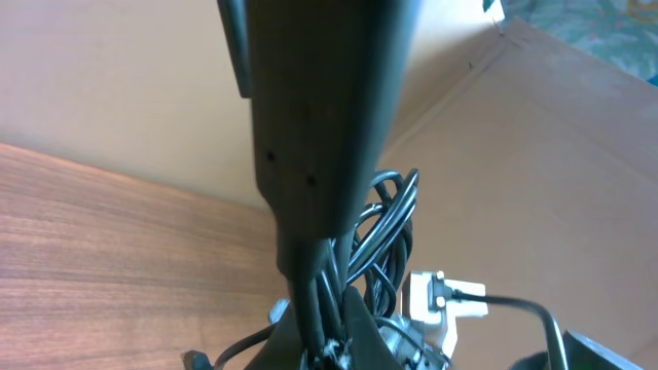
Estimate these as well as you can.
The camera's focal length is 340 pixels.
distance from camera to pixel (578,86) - 68.5cm
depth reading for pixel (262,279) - 69.4cm
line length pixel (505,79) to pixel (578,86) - 14.7cm
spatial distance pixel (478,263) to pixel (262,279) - 47.6cm
